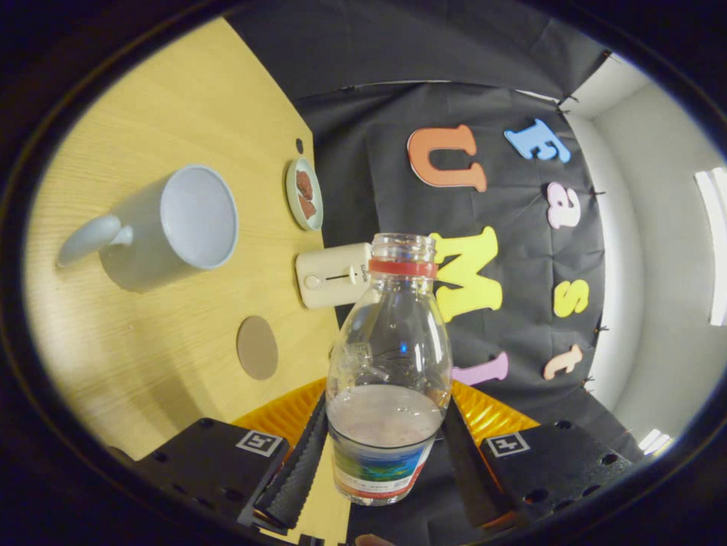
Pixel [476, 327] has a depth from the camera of 88 cm.
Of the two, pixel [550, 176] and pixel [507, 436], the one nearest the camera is pixel [507, 436].
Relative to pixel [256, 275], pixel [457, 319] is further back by 50 cm.
